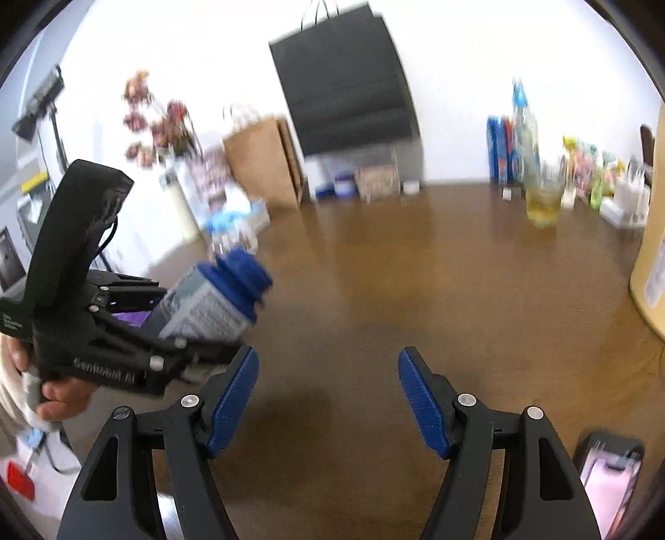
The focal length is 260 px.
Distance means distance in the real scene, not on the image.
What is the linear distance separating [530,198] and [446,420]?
0.401 metres

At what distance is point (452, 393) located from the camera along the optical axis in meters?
0.076

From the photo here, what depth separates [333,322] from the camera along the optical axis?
0.260 metres

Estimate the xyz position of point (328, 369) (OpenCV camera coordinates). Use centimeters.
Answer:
(0.0, 7.7, 21.3)

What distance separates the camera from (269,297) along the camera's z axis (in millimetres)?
329

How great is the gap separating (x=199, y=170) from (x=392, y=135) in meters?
0.537

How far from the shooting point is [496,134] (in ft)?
1.307

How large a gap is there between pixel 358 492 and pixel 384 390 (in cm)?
8.3

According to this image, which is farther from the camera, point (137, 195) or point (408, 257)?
point (137, 195)

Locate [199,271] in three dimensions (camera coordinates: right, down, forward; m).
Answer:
(-0.084, -0.006, 0.150)

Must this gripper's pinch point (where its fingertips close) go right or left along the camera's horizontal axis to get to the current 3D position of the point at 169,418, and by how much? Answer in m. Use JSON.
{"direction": "left", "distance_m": 0.051}

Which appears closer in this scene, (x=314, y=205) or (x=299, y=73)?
(x=299, y=73)

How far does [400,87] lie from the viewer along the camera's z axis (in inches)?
13.83

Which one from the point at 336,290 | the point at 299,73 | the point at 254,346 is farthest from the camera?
the point at 299,73

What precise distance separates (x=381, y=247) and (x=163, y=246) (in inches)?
46.56

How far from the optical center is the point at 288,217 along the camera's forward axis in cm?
58.6

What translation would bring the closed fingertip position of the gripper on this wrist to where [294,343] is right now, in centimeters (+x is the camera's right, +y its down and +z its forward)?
(-3.6, 2.6, 12.1)

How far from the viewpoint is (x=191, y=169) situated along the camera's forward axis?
62.5cm

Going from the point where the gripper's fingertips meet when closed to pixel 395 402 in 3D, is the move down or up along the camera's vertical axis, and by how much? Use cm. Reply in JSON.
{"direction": "down", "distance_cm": 5.4}

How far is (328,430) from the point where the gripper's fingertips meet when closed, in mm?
82

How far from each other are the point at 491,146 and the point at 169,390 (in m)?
0.729

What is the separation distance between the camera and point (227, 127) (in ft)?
2.057

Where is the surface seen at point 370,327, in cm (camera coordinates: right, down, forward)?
(3.9, 4.5, 24.1)

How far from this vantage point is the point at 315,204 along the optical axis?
0.622m

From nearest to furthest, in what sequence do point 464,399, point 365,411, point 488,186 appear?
1. point 464,399
2. point 365,411
3. point 488,186

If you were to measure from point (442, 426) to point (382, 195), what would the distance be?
1.773 feet

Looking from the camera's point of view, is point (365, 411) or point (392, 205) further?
point (392, 205)
